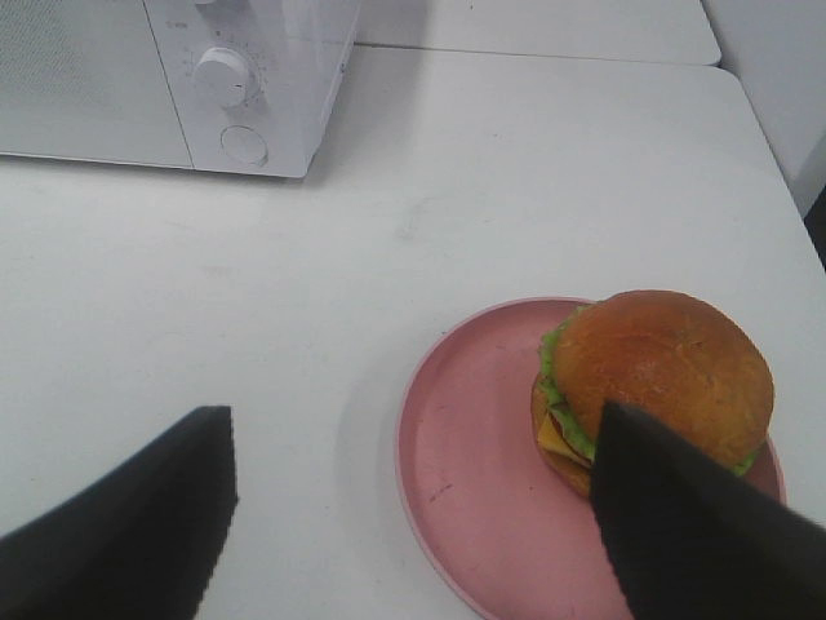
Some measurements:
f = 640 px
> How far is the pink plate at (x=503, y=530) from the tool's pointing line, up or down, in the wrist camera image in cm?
17.7 down
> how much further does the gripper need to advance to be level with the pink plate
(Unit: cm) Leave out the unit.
17.8
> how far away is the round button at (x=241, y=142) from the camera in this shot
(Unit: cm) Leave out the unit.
50.4
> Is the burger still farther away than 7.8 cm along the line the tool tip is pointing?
Yes.
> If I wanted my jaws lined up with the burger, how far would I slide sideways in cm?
11.8 to the right
